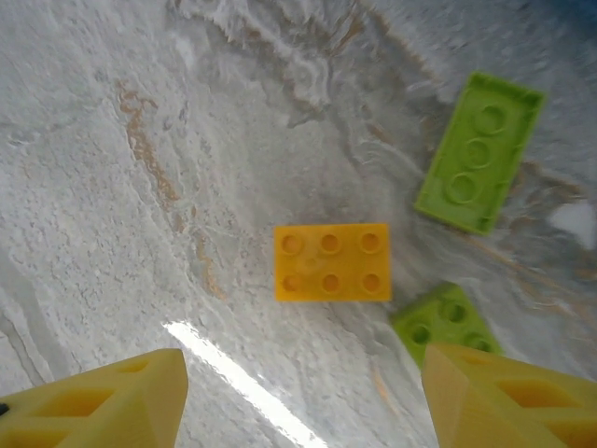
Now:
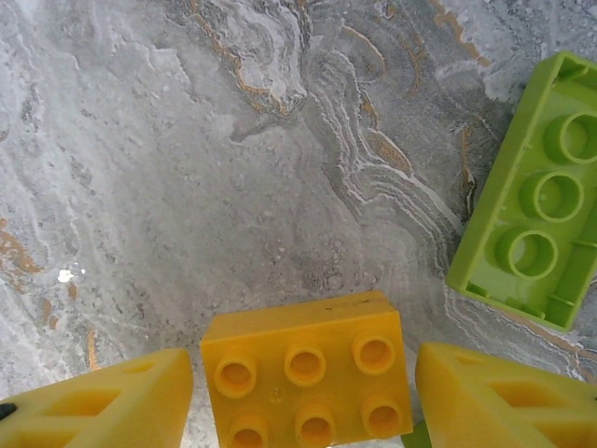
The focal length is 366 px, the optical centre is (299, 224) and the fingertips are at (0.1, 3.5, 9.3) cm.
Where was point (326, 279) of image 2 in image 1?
[339, 208]
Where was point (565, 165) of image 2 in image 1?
[483, 136]
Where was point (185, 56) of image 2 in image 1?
[264, 84]
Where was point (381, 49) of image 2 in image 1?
[373, 76]
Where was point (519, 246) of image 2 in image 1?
[456, 184]
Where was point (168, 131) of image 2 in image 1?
[253, 123]
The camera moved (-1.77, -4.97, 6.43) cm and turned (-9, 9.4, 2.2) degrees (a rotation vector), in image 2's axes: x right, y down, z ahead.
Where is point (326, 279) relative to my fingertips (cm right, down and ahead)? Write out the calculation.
Match in image 1: (339, 208)
Lens distortion: small
Corrected for the turn = (339, 208) rotated by (9, -9.4, -2.2) degrees = (277, 149)
Parallax in y = 149 − 279 = -130 px
Pixels from centre = 149 − 224 = -75 px
Depth = (focal length × move down − pixels from centre × move ahead) ÷ parallax = (366 × (-4.97) − (-75) × 6.43) ÷ (-130) = (-1819.02 − (-482.25)) ÷ (-130) = -1336.77 ÷ (-130) = 10.3 cm
Right of the camera = (x − centre x) × depth ÷ focal length = (326 − 299) × 10.3 ÷ 366 = 0.8 cm
Down from the camera = (y − centre y) × depth ÷ focal length = (279 − 224) × 10.3 ÷ 366 = 1.5 cm
From the fingertips = (right, down, depth) − fingertips = (0.8, 1.5, 10.3) − (0.1, 3.5, 9.3) = (0.7, -2.0, 1.0) cm
Between the fingers? no
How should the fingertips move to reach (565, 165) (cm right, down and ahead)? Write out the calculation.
Match in image 1: (483, 136)
Lens distortion: small
Corrected for the turn = (483, 136) rotated by (9, -9.4, -2.2) degrees = (416, 74)
Parallax in x = 416 − 565 = -149 px
Pixels from centre = 416 − 299 = 117 px
Depth = (focal length × move right − pixels from centre × move ahead) ÷ parallax = (366 × (-1.77) − 117 × 6.43) ÷ (-149) = (-647.82 − 752.31) ÷ (-149) = -1400.13 ÷ (-149) = 9.4 cm
Right of the camera = (x − centre x) × depth ÷ focal length = (565 − 299) × 9.4 ÷ 366 = 6.8 cm
Down from the camera = (y − centre y) × depth ÷ focal length = (165 − 224) × 9.4 ÷ 366 = -1.5 cm
From the fingertips = (right, down, depth) − fingertips = (6.8, -1.5, 9.4) − (0.1, 3.5, 9.3) = (6.7, -5.0, 0.1) cm
Between the fingers? no
